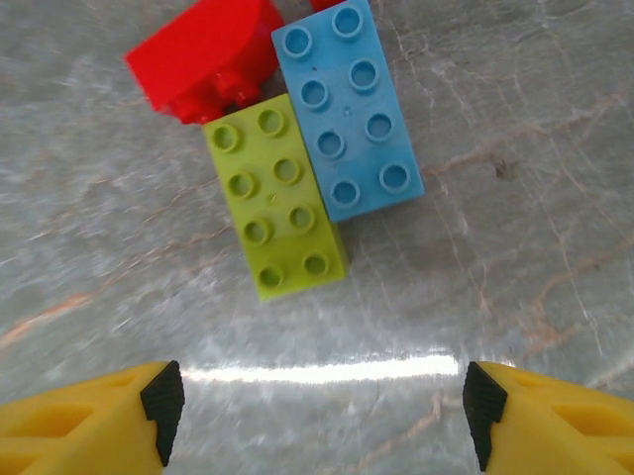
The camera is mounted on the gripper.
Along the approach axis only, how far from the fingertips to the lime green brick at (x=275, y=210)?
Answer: 5.1 cm.
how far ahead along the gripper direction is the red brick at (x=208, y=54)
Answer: 5.8 cm.
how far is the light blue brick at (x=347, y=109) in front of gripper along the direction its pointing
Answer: 5.8 cm.
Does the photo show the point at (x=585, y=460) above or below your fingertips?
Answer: Below.
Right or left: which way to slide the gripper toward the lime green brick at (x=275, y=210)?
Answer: Left.
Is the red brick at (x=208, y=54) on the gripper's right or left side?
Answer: Left.
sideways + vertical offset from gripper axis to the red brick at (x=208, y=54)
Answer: Left: 3.4 cm, up: 7.0 cm.
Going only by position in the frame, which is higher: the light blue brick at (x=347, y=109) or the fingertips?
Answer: The light blue brick at (x=347, y=109).
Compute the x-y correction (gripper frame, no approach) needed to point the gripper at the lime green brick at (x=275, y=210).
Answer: Left: 1.5 cm, up: 2.3 cm.
